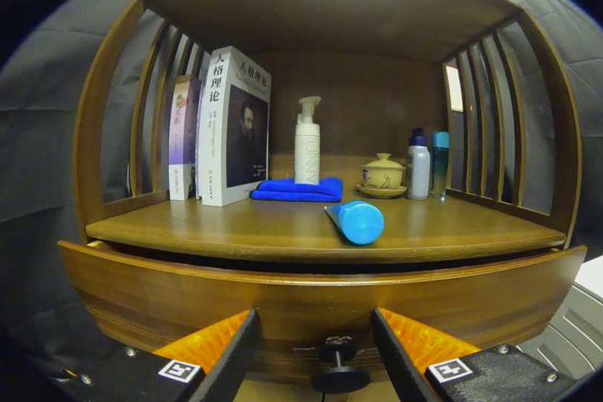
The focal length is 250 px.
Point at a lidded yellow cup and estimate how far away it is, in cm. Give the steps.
Location: (382, 175)
Edges: (360, 175), (405, 175)
Span in the image = 405 - 360 = 45 px
Physical span: about 7.6 cm
Depth = focal length * physical span / span in the image = 250 * 7.6 / 45 = 42.2 cm
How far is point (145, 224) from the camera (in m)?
0.210
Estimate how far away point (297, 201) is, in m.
0.361
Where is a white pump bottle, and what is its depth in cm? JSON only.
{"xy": [307, 142], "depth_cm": 39.4}
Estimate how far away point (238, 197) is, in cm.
35.2
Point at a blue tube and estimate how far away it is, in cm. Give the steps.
Location: (356, 221)
Edges: (335, 228), (383, 218)
Span in the image = sqrt((383 - 335)^2 + (228 - 218)^2) = 49 px
Physical span: about 3.6 cm
Depth = focal length * physical span / span in the image = 250 * 3.6 / 49 = 18.4 cm
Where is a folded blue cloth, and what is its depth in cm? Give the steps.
Location: (298, 189)
Edges: (256, 190), (343, 190)
Span in the image = 343 - 256 = 87 px
Physical span: about 13.3 cm
Depth = focal length * physical span / span in the image = 250 * 13.3 / 87 = 38.2 cm
